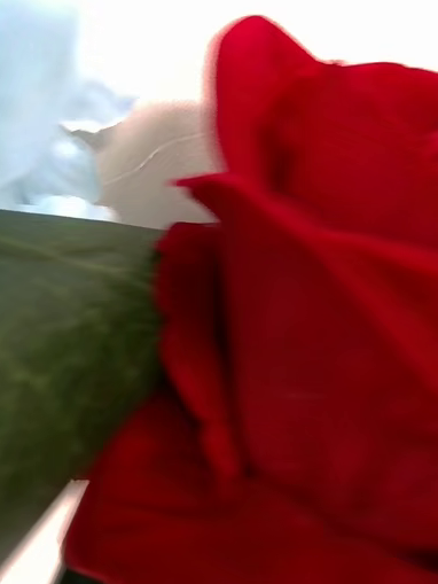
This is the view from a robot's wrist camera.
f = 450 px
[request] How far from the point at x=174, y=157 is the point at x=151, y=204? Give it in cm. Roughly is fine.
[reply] 1 cm
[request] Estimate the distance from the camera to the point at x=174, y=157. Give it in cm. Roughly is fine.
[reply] 9 cm
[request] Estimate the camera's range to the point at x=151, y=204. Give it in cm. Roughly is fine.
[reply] 9 cm
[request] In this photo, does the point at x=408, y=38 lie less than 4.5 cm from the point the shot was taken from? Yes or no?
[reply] No
